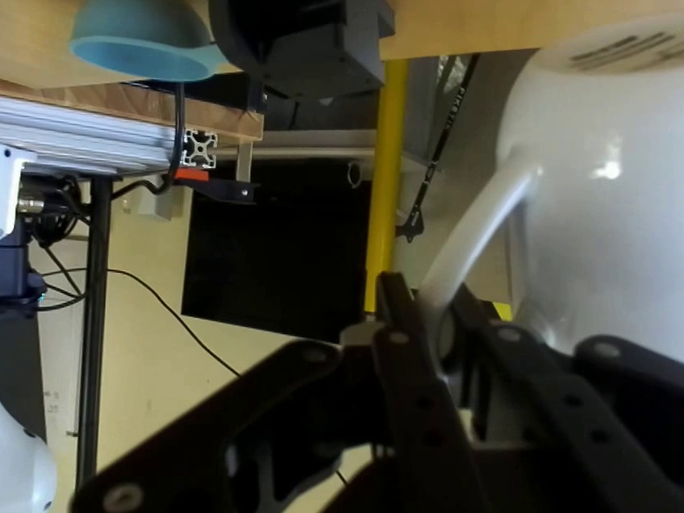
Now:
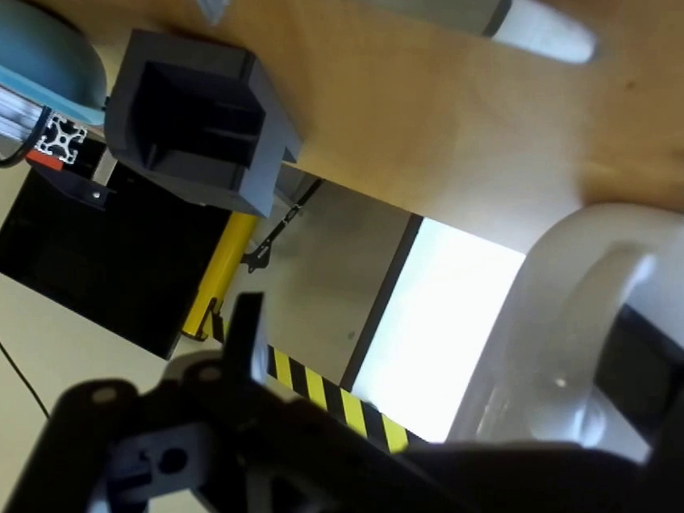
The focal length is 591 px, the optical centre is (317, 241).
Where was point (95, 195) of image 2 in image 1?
[244, 193]
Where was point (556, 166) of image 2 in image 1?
out of view
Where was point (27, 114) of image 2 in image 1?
[164, 136]
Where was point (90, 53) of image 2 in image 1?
[188, 8]
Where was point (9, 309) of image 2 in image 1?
[213, 347]
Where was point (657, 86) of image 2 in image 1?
out of view
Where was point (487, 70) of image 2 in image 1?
out of view
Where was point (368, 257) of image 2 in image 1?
hidden
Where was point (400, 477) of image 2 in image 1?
on the gripper
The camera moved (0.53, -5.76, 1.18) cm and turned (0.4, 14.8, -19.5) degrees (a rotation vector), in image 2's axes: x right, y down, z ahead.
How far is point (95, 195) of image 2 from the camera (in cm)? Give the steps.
In image 1: (244, 193)
Lens distortion: small
Without the rotation = (244, 193) rotated by (-0.4, -14.8, 19.5) degrees = (105, 144)
Shift in y = 144 − 195 = -51 px
Pixels from centre = 144 − 241 = -97 px
Depth = (focal length × move down − pixels from centre × move ahead) ÷ shift = (591 × (-5.76) − (-97) × 1.18) ÷ (-51) = (-3404.16 − (-114.46)) ÷ (-51) = -3289.7 ÷ (-51) = 64.5 cm
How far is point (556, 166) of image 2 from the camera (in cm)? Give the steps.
In image 1: out of view, so can't triangulate
Depth by eye ≈ 18.1 cm
